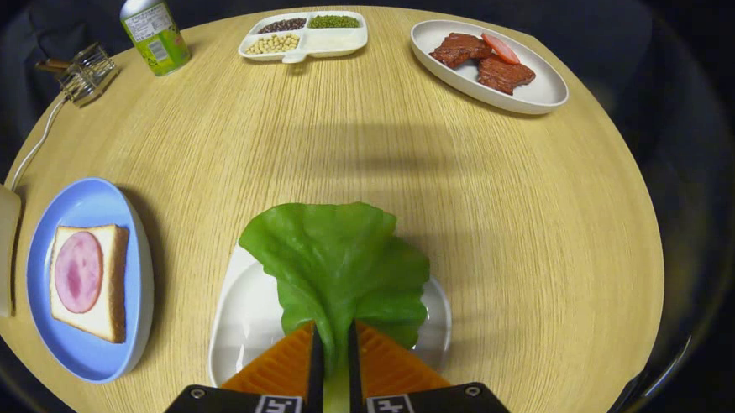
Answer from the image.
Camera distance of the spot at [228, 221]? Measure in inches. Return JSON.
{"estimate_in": 7.2}
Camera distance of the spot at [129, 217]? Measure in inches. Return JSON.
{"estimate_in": 5.5}
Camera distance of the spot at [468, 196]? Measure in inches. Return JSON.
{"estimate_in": 7.9}
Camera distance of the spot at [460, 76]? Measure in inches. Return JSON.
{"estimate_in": 8.4}
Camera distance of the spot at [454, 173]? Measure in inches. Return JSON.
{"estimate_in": 8.2}
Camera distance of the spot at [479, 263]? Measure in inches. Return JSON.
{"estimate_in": 7.1}
